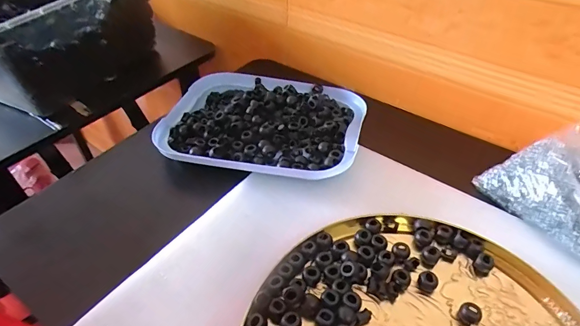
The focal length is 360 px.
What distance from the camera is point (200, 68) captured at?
0.63 metres

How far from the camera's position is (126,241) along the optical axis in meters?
0.51

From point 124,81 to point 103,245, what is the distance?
266 millimetres

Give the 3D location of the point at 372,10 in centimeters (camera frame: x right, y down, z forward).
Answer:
(10.9, -20.1, 47.9)

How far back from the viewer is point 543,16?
1.239ft

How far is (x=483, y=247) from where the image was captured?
1.176ft

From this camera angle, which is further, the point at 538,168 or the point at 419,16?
the point at 419,16

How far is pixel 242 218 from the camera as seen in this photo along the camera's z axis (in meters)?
0.39

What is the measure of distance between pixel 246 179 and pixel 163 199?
0.16 m

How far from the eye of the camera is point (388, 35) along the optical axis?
0.48 m

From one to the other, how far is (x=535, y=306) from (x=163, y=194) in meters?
0.45

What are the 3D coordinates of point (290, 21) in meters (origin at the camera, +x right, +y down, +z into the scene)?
(0.001, -0.216, 0.553)

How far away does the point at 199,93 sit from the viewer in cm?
50.3

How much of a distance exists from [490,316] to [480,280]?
35mm

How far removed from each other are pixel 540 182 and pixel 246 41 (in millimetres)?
506

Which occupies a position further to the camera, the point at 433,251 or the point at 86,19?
the point at 86,19

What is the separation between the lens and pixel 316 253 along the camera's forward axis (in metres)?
0.35

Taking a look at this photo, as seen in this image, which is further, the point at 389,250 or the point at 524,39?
the point at 524,39

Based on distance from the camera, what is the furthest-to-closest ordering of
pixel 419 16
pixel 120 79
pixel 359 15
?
pixel 120 79 > pixel 359 15 > pixel 419 16

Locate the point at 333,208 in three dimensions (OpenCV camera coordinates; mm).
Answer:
(51, 54, 430)

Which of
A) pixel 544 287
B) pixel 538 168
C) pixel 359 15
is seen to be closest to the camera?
pixel 544 287

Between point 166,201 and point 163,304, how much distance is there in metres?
0.22

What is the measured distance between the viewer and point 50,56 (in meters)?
0.40
